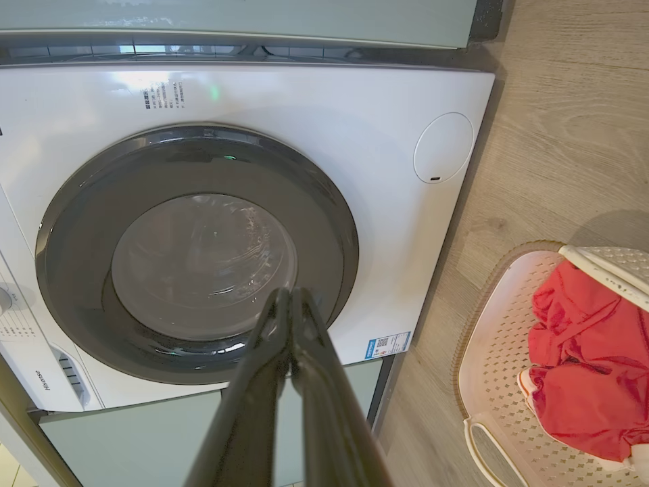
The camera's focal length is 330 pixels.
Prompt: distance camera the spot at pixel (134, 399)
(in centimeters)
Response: About 62.1 centimetres.

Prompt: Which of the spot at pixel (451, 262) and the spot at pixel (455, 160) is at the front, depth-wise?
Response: The spot at pixel (455, 160).

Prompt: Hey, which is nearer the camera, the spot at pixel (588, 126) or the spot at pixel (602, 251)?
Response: The spot at pixel (602, 251).

